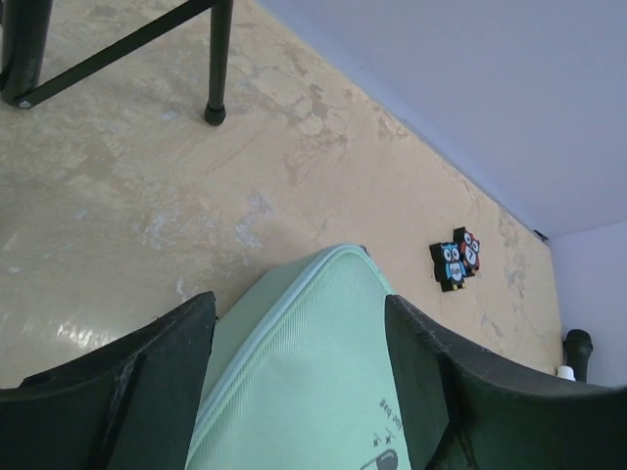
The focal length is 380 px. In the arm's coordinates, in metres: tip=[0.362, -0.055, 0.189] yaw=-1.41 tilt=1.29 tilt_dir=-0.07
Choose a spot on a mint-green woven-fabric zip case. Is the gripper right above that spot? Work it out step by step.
Mint-green woven-fabric zip case: at (299, 394)
Spot straight below the gripper: (152, 340)
Gap right in the picture ~ 0.061 m
Gap up in the picture ~ -0.035 m
Picture right, in the arm's axes = (cos(yaw), sin(yaw)) = (cos(-1.41), sin(-1.41)) = (0.160, -0.987)
Picture up, in the arm's axes = (-sin(yaw), cos(yaw)) = (0.987, 0.160)
Move = gap right * picture right + gap up * picture up = 0.061 * (0.160, -0.987) + (-0.035) * (0.987, 0.160) = (-0.025, -0.066) m
Goal = tip + move = (0.362, -0.055) + (-0.025, -0.066) = (0.337, -0.121) m
Length of the move = sqrt((-0.025)**2 + (-0.066)**2) = 0.071 m
Lined up (within 0.02 m)? 0.071 >= 0.02, so no
